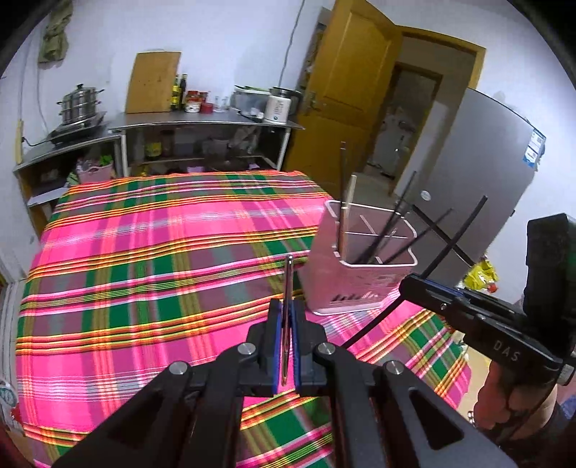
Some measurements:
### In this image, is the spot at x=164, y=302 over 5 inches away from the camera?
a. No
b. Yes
b.

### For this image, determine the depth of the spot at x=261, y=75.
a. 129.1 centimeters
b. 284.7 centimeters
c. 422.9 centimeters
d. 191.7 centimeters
a.

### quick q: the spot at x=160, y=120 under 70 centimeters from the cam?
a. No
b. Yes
a.

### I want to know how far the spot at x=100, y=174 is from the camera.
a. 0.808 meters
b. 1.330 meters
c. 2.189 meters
a.

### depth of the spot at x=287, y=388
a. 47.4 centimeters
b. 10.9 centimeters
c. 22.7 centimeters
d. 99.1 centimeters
c.

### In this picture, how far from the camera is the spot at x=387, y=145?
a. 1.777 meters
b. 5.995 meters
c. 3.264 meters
c.

